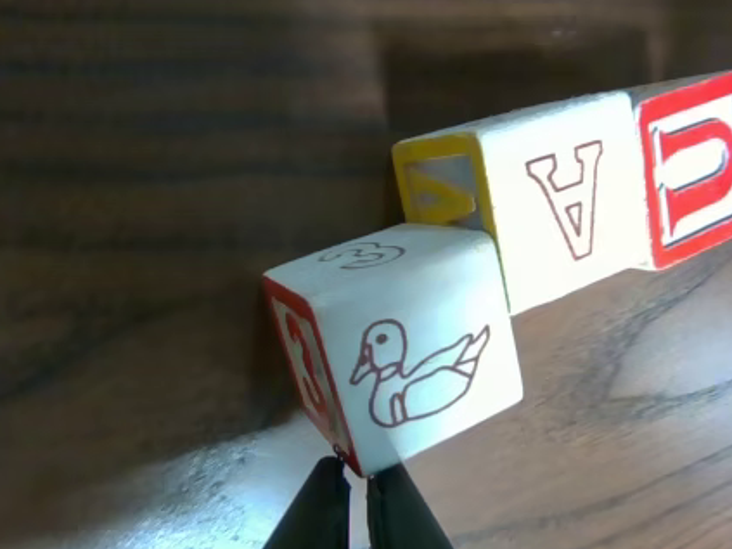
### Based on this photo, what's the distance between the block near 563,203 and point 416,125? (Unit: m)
0.035 metres.

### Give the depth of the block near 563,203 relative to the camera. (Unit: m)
0.088 metres.

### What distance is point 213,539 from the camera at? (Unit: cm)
10.5 centimetres.

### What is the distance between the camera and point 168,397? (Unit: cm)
9.8 centimetres.

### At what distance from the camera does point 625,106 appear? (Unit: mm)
89 millimetres.

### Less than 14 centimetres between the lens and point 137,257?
Yes.

